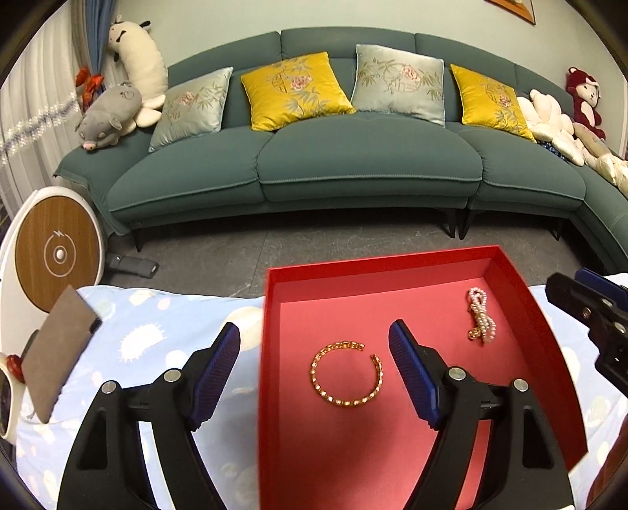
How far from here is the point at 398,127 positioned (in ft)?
2.29

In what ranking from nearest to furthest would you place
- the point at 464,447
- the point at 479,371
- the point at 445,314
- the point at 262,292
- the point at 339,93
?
the point at 464,447
the point at 479,371
the point at 445,314
the point at 262,292
the point at 339,93

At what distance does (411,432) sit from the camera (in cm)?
14.1

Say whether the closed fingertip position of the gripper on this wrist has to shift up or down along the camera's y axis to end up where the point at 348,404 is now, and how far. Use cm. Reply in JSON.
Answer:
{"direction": "down", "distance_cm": 7.2}

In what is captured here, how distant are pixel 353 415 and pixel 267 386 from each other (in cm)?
7.0

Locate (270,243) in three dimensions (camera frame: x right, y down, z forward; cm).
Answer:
(-17.3, -7.8, 93.1)

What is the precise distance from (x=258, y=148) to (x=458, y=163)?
2.018ft

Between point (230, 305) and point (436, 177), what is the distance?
647 mm

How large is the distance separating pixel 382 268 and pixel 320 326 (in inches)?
3.05

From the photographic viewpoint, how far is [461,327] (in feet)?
0.65

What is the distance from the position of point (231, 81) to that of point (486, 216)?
1386 millimetres

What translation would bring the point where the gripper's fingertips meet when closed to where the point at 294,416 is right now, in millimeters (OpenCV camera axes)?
(-16, 82, 29)

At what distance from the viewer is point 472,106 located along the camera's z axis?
746mm

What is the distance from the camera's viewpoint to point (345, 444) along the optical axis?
0.14 metres

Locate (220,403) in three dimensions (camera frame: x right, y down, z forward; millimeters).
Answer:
(-80, 117, 169)

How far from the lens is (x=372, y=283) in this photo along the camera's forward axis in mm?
227

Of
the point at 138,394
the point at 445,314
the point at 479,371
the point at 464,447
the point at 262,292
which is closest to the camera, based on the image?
the point at 464,447

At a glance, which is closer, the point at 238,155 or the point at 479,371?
the point at 479,371

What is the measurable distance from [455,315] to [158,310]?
1.071 feet

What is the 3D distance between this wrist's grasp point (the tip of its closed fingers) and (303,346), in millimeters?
83

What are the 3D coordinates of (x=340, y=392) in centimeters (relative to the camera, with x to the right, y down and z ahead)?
(2.0, 10.1, 17.2)

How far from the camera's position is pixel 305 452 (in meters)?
0.14

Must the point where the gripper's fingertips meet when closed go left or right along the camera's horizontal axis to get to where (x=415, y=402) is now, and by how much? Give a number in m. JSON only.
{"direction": "right", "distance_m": 0.039}

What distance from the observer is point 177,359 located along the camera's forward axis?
19.5 centimetres

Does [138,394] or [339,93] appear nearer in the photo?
[138,394]

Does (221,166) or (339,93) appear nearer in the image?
(221,166)

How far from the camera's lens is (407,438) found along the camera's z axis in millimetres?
138
